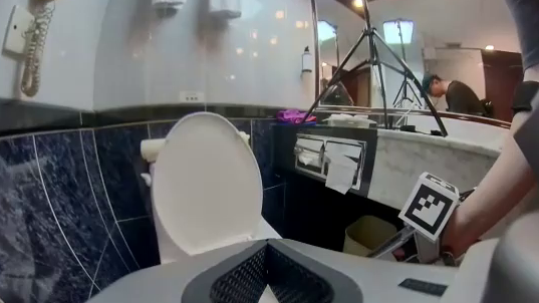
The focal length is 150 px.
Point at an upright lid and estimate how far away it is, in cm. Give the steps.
Pixel: (202, 175)
Opposite edges: (150, 194), (259, 169)
Size in the image = sqrt((259 - 150)**2 + (194 - 169)**2) = 112 px
True size ~ 35.5 cm
Distance from the camera = focal length * true size / size in the image = 150 * 35.5 / 112 = 47.5 cm
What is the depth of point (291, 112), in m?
0.818
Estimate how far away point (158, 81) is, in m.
0.483
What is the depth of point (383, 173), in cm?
38.4
